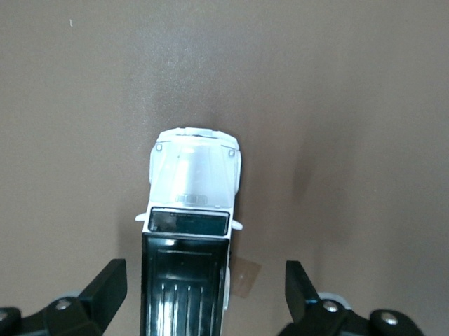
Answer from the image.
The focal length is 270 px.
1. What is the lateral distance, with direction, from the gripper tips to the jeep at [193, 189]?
Left 0.7 cm
